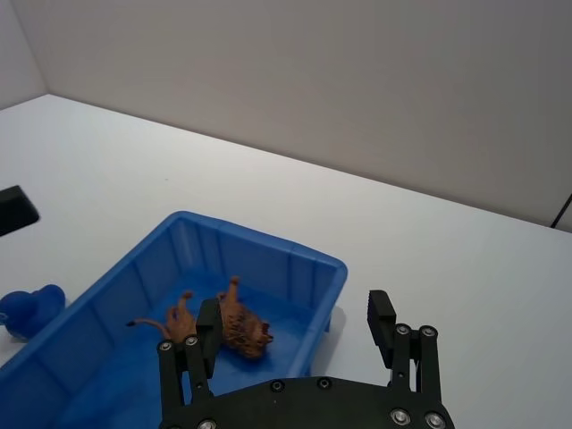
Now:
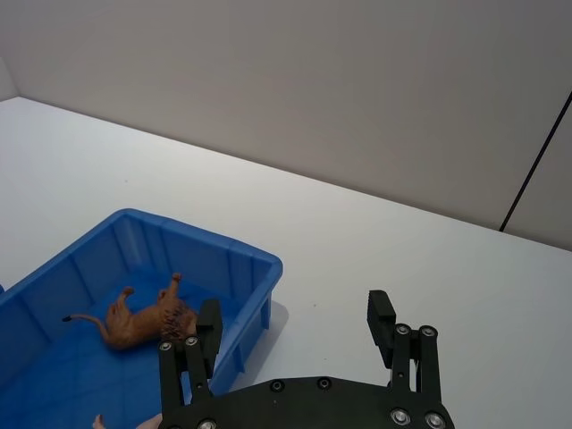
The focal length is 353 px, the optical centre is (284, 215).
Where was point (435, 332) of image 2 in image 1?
on the gripper
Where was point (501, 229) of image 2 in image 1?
[553, 225]
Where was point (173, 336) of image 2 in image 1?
[239, 342]
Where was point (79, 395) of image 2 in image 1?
[149, 399]
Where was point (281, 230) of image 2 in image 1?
[328, 229]
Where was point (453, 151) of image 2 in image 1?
[507, 146]
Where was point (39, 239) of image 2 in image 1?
[89, 240]
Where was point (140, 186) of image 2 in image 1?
[181, 185]
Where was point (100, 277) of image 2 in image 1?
[158, 280]
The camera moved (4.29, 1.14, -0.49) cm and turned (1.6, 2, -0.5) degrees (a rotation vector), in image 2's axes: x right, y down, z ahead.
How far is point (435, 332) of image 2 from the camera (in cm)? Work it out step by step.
Match in image 1: it moves with the camera, so can't triangulate
Depth ~ 14.7 cm
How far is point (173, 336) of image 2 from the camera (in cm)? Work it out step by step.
Match in image 1: (239, 342)
Lens distortion: small
With the camera's turn undone = (239, 342) rotated by (-1.6, -2, 0.5) degrees = (225, 353)
Shift in x = 225 - 173 = 52 px
Pixels from centre = 225 - 284 = -59 px
Depth = (focal length * move right - pixels from centre * move ahead) / shift = (353 * 4.29 - (-59) * (-0.49)) / 52 = (1514.37 - 28.91) / 52 = 1485.46 / 52 = 28.6 cm
